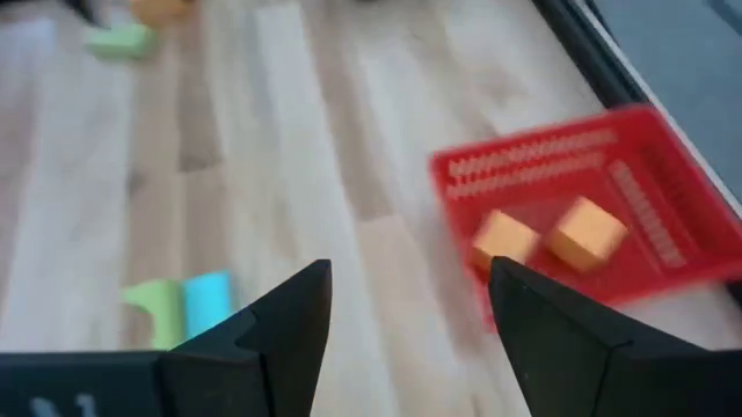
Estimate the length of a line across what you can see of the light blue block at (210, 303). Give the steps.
Physical span ≈ 3.0 cm
Edge pixels: (185, 306), (231, 302)
Span in the image = √((231 - 185)² + (306 - 302)²) = 46 px
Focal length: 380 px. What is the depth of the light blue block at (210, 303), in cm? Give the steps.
Distance = focal length × physical span / span in the image = 380 × 3.0 / 46 = 24.8 cm
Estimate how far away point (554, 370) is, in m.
0.073
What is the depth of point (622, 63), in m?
0.310
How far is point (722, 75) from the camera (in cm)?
126.4
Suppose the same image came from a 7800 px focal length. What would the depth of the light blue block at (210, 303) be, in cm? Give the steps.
Distance = focal length × physical span / span in the image = 7800 × 3.0 / 46 = 508.7 cm
